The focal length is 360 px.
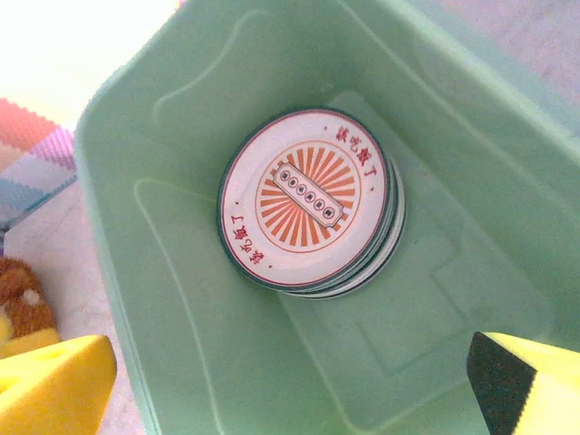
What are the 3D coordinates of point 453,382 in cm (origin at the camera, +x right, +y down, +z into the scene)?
(14.0, 13.7, 29.4)

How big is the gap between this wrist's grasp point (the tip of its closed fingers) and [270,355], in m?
0.234

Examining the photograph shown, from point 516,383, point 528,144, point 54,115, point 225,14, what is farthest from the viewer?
point 54,115

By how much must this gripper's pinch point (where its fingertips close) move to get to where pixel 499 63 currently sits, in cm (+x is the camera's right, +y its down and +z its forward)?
(9.1, -10.2, 6.0)

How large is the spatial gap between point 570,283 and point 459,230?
0.112 m

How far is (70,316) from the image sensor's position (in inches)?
21.44

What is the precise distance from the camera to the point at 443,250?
32.2 centimetres

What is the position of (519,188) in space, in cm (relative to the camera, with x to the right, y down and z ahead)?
(12.6, -1.7, 19.0)

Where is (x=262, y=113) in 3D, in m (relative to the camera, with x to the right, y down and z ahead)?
(-0.025, -0.112, 0.379)

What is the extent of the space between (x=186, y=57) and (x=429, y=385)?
1.140 feet

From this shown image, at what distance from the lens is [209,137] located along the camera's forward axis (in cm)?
37.3

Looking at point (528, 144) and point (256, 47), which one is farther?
point (256, 47)

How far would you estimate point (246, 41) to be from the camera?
1.020ft

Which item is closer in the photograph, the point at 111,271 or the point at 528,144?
the point at 528,144

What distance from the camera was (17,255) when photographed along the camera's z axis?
0.660 meters

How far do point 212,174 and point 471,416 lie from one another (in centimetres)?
33.6

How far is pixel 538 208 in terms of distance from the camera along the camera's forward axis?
18.5 cm

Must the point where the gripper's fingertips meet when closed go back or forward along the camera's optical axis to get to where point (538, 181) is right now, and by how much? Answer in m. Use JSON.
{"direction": "forward", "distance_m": 0.074}

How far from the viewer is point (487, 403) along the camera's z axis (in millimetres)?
86

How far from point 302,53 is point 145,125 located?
6.44 inches

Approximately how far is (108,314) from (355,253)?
38.7 cm

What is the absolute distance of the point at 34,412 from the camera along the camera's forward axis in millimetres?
66

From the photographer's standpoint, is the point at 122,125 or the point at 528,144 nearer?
the point at 528,144

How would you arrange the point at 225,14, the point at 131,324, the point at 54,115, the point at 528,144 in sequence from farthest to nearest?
the point at 54,115, the point at 225,14, the point at 131,324, the point at 528,144

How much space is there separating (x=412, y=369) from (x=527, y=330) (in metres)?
0.097

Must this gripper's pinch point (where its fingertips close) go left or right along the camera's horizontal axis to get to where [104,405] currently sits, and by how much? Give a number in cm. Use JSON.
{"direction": "left", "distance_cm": 4.8}

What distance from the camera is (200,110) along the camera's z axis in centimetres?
34.4
